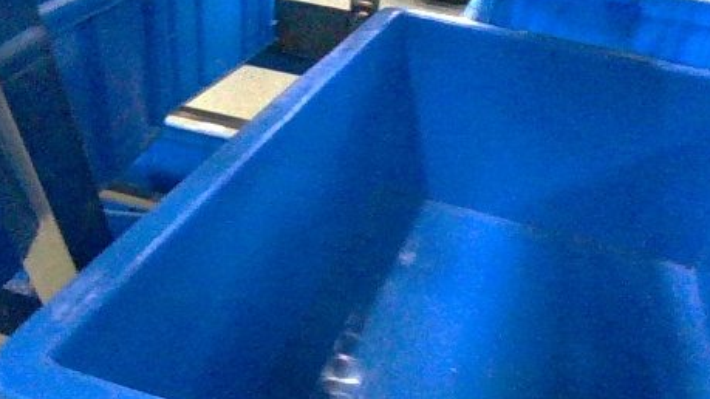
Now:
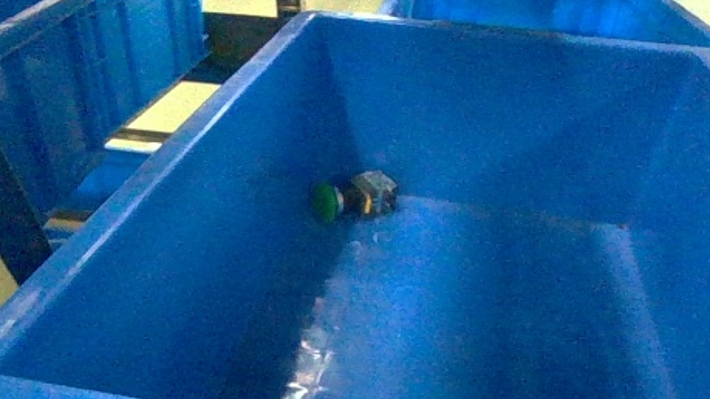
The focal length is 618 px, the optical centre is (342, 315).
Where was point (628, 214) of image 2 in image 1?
[701, 255]
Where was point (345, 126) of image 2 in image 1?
[414, 129]
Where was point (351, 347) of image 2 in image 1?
[398, 359]
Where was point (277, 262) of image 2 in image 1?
[330, 262]
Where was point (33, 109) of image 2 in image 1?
[101, 77]
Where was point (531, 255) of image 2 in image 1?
[592, 286]
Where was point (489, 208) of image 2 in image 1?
[552, 231]
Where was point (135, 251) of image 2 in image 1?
[202, 240]
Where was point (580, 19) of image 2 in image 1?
[663, 45]
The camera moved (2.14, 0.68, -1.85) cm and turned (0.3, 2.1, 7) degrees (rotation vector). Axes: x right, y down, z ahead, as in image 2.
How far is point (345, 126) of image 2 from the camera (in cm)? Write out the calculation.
Match in image 1: (414, 129)
Lens distortion: small
Corrected for the turn = (414, 129) rotated by (-0.3, -2.1, -7) degrees = (368, 127)
Disparity in x = 368 - 345 = 23 px
Pixels from centre = 368 - 342 = 26 px
Depth = (focal length * move right - pixels from centre * move ahead) / disparity = (618 * 2.14 - 26 * (-1.85)) / 23 = (1322.52 - (-48.1)) / 23 = 1370.62 / 23 = 59.6 cm
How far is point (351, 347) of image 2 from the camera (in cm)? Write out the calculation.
Match in image 1: (398, 359)
Lens distortion: small
Corrected for the turn = (398, 359) rotated by (-0.3, -2.1, -7) degrees = (380, 356)
Disparity in x = 380 - 351 = 29 px
Pixels from centre = 380 - 342 = 38 px
Depth = (focal length * move right - pixels from centre * move ahead) / disparity = (618 * 2.14 - 38 * (-1.85)) / 29 = (1322.52 - (-70.3)) / 29 = 1392.82 / 29 = 48.0 cm
